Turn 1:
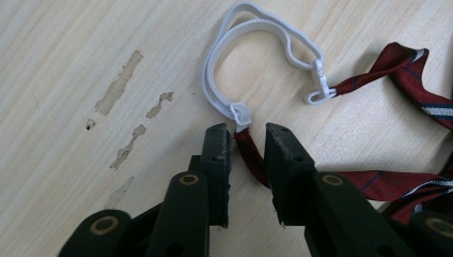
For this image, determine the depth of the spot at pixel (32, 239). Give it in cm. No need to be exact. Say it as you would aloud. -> thirteen centimetres
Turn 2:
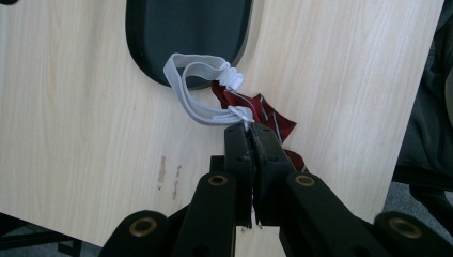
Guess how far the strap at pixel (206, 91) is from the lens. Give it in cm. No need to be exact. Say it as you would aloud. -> thirty-one centimetres
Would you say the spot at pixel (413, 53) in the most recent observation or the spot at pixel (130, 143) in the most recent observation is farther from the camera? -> the spot at pixel (130, 143) in the most recent observation
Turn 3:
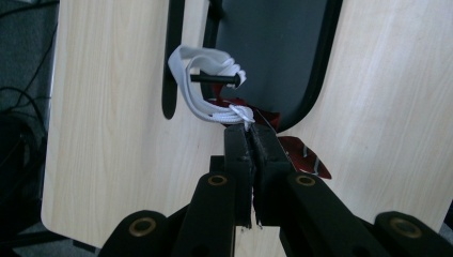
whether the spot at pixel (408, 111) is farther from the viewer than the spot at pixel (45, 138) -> nope
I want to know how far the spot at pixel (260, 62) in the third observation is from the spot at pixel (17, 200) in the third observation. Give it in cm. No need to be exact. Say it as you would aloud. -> one hundred thirty-eight centimetres
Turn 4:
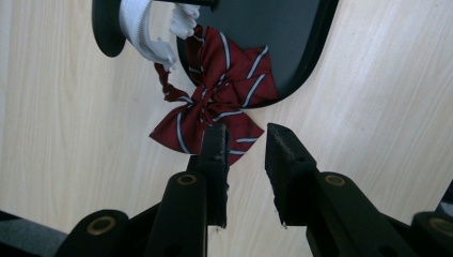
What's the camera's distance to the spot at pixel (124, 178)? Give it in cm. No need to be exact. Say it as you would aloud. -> thirty-two centimetres
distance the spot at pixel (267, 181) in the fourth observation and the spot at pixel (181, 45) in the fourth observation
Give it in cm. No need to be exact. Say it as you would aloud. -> nineteen centimetres
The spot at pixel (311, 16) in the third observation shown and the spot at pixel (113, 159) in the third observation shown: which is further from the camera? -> the spot at pixel (113, 159) in the third observation shown
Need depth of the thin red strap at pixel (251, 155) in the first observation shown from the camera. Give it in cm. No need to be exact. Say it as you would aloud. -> eleven centimetres
